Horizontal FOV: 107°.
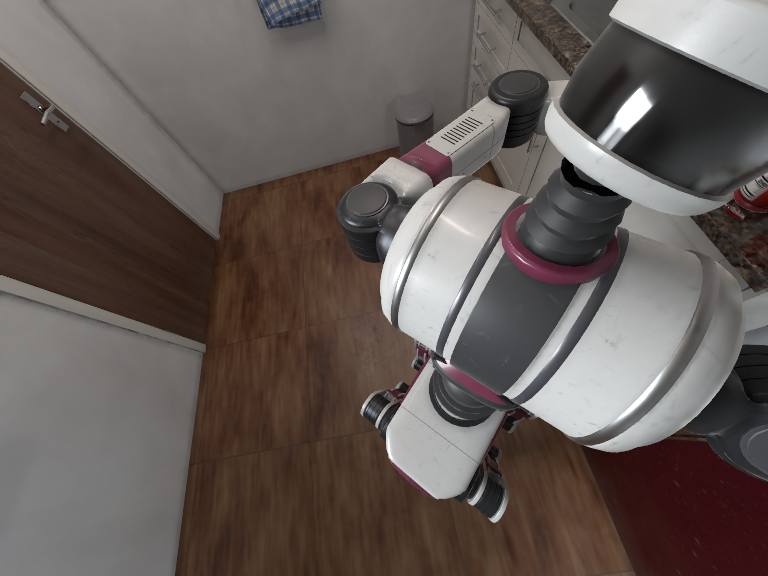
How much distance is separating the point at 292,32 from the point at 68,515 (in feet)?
7.380

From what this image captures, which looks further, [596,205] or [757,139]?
[596,205]

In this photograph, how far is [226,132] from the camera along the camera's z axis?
188.0 cm

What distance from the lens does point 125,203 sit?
56.13 inches

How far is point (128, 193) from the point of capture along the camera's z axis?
1.455 meters

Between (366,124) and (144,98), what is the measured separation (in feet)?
4.295

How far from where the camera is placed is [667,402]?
219 millimetres

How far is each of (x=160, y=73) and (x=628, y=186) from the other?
2.238 meters

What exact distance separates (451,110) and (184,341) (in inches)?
88.79

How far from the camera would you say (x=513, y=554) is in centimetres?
109.0

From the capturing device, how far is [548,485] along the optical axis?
3.807ft

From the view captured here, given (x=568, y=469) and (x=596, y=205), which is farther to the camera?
(x=568, y=469)

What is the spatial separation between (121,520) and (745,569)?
1.863m

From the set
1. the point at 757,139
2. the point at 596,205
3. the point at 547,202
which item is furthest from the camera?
the point at 547,202

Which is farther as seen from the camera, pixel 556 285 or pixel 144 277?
pixel 144 277

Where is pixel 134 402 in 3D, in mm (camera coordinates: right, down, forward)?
(-1099, 504, 1249)

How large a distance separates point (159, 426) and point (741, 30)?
187.1 centimetres

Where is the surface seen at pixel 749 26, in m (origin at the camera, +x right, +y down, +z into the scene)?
(0.142, -0.101, 0.110)

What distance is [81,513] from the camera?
0.989 meters

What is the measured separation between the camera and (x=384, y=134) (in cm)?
207.7

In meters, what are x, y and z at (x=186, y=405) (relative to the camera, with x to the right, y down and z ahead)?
(-1.050, 0.624, 1.506)

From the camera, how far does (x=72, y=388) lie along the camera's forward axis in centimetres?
104.4

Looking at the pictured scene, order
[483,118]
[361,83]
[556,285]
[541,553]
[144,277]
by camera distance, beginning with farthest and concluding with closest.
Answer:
[361,83] → [144,277] → [541,553] → [483,118] → [556,285]
